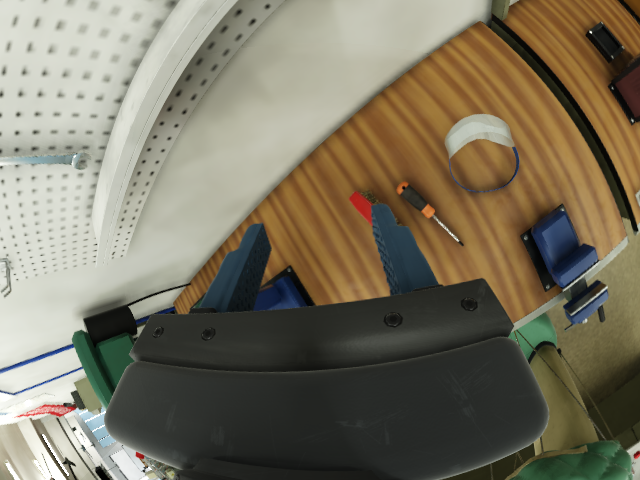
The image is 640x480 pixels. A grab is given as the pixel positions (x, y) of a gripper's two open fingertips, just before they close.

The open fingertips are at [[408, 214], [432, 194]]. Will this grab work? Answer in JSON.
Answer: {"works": true}

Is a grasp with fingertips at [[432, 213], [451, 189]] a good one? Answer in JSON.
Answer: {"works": false, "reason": "finger_hits_object"}

